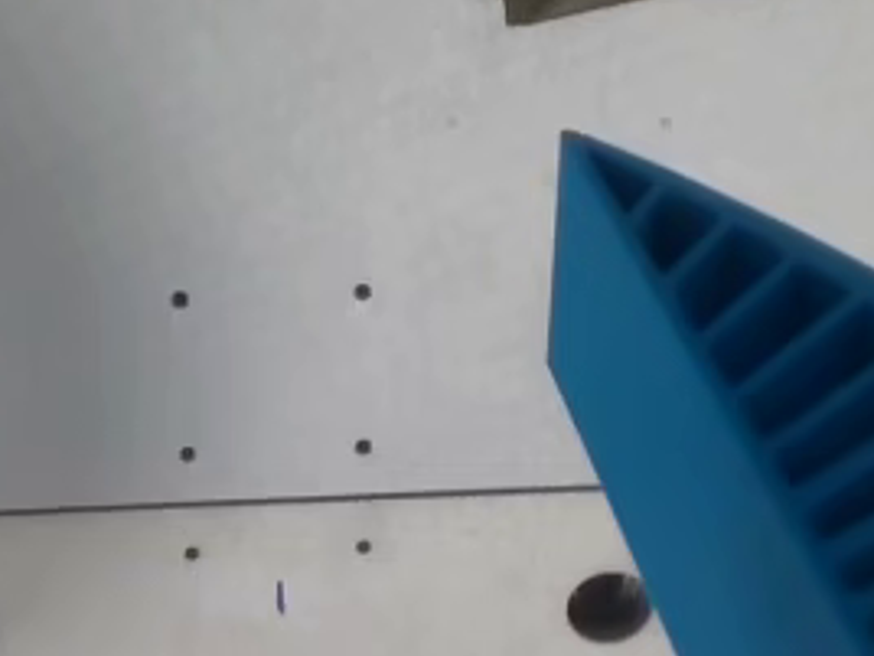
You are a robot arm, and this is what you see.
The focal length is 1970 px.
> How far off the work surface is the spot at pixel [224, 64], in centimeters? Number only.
0.0
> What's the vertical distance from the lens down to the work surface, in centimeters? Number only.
33.9
